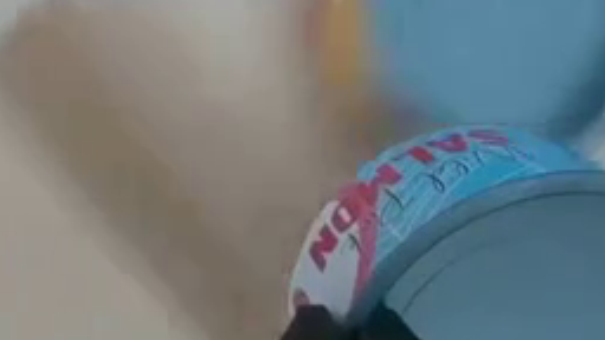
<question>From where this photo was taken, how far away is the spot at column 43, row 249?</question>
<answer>6.4 inches.</answer>
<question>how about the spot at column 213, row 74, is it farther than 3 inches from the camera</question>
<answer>Yes.</answer>
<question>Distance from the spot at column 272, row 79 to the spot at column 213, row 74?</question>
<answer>0.5 inches.</answer>
